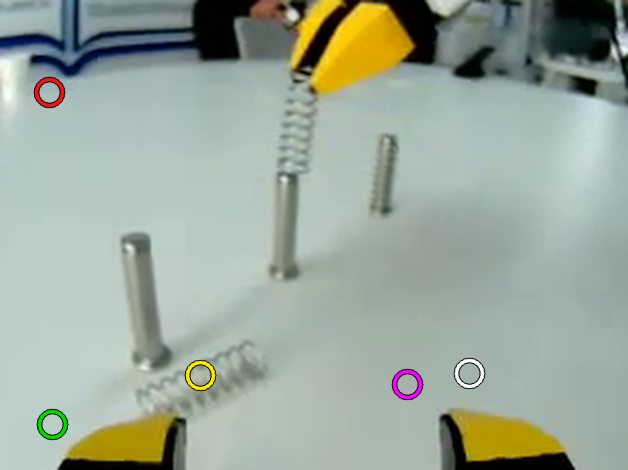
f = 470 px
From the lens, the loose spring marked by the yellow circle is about 0.183 meters away.
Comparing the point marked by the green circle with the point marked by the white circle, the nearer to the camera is the point marked by the green circle.
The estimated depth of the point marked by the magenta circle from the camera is 0.189 meters.
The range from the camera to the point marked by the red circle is 0.792 meters.
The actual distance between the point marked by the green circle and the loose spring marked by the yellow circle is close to 0.065 meters.
